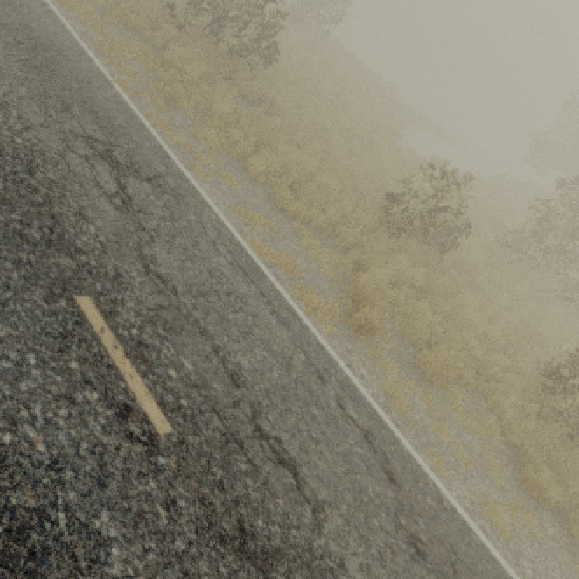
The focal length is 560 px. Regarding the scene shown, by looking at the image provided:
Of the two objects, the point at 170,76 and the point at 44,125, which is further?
the point at 170,76

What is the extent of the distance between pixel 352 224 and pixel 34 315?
8.88 meters

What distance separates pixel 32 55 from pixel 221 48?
863cm

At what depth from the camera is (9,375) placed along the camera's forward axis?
449 centimetres

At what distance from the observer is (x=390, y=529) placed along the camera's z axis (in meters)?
6.16

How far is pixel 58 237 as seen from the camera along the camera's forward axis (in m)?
6.16

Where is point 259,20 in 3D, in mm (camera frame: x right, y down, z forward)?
(-908, -7261, 15662)

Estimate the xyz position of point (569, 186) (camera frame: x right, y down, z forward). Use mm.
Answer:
(8051, -2957, 17928)

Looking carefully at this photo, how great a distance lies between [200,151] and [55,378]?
22.4 ft

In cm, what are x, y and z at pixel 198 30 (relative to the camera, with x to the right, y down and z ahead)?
(-277, -758, 1673)

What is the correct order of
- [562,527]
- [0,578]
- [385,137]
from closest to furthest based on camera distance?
[0,578], [562,527], [385,137]

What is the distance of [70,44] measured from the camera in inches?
416

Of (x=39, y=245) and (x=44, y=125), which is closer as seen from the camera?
(x=39, y=245)

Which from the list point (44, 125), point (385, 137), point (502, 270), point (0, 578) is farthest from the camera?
point (385, 137)

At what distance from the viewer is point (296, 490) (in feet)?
18.5

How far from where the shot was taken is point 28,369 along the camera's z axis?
465 cm

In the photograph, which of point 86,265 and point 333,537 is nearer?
point 333,537

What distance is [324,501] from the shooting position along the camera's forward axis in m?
5.78

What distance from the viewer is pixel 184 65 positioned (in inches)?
516

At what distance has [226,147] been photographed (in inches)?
468

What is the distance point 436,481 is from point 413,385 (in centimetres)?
212

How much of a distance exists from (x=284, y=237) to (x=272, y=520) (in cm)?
624
